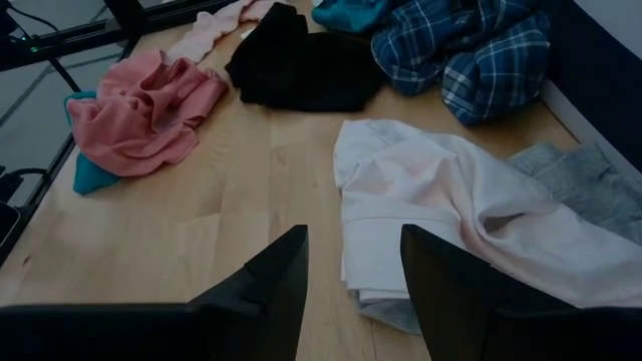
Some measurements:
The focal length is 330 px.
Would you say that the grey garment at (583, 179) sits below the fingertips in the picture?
no
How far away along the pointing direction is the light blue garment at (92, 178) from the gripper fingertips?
20.6 cm
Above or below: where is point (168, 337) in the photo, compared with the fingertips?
below
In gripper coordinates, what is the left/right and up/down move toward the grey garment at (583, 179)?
right: 16.6 cm, then down: 2.0 cm
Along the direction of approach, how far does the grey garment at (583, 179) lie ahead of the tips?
11.0 cm
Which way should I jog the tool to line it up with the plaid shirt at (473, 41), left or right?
right
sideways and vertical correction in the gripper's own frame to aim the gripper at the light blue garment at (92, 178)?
left: 24.0 cm, then down: 5.5 cm
